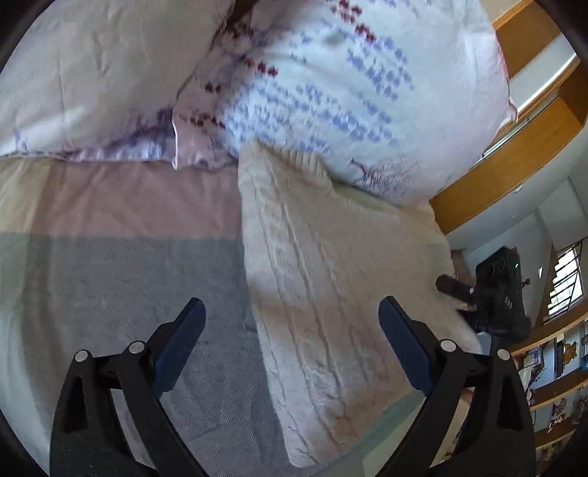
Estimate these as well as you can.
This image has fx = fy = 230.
Input: Checking: how far is the point at 391,171 from the pastel patchwork bedspread seen at 110,264, in cm?
Output: 33.5
Input: Checking: how far is the point at 261,96 from the point at 341,153, in cm?
Output: 11.3
Input: Checking: how far is the point at 156,132 from the point at 215,271, in cm?
Output: 13.0
